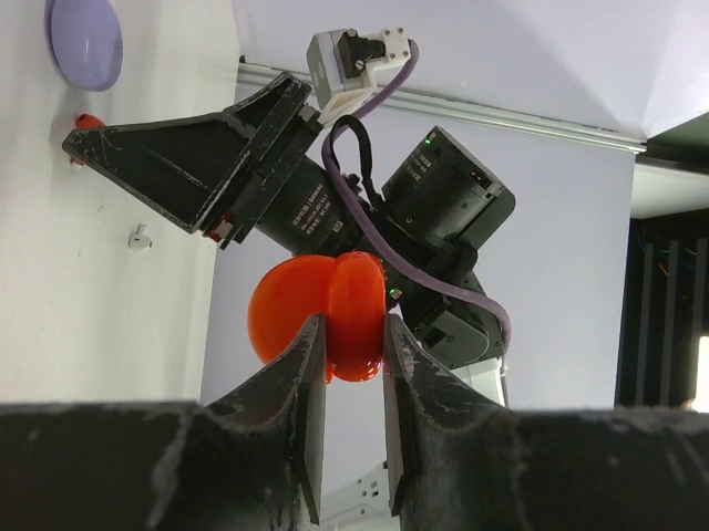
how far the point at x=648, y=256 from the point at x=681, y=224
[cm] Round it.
21 centimetres
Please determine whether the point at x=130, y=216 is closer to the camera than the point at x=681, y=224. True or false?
true
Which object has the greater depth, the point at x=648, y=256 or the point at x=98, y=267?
the point at x=648, y=256
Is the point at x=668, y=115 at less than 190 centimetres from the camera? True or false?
true
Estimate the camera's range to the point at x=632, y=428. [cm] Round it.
3 centimetres
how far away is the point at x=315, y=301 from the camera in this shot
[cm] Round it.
16 centimetres
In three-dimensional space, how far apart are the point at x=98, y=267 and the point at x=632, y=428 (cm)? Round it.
33 centimetres
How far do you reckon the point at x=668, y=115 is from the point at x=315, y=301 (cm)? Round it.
106 centimetres
